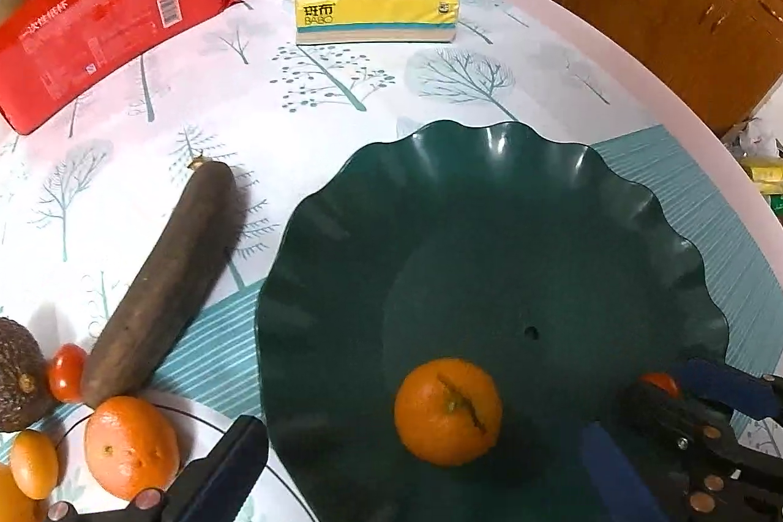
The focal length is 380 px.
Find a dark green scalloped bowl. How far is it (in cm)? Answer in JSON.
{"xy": [483, 144], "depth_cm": 19.1}
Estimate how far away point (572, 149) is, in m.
0.20
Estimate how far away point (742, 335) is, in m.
0.20
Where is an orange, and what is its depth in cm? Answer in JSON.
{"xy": [447, 411], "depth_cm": 12.2}
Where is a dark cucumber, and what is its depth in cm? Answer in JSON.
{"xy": [159, 290], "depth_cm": 13.0}
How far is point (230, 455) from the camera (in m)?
0.08
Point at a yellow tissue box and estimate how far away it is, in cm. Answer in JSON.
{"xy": [373, 3], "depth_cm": 22.2}
